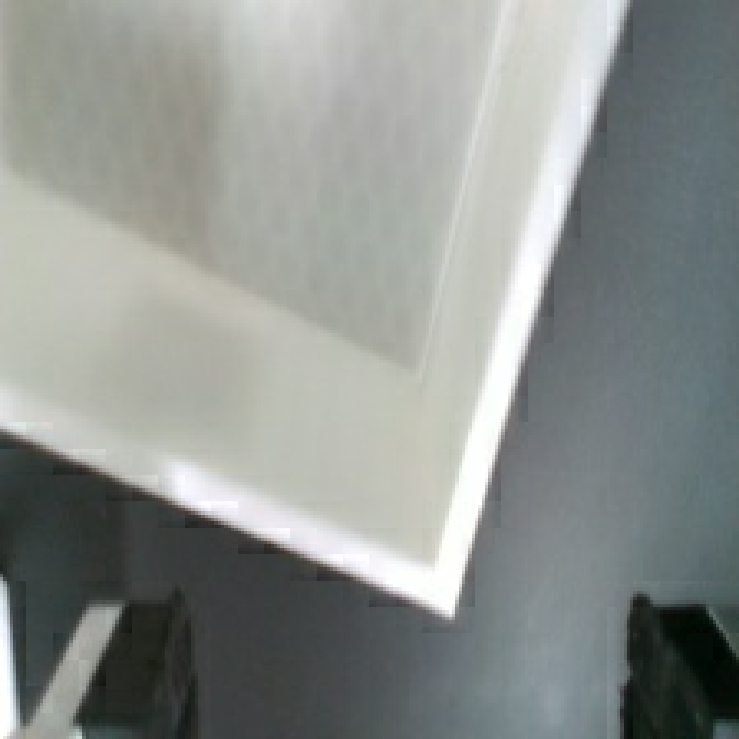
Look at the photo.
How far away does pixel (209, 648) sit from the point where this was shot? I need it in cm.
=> 15.2 cm
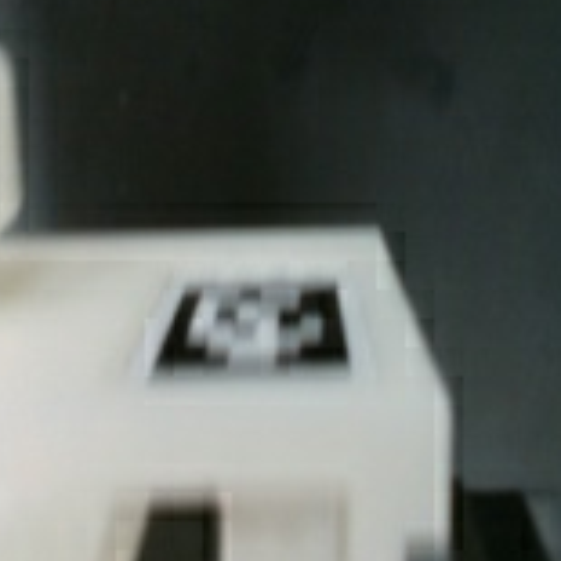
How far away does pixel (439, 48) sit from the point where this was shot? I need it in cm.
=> 13.3 cm
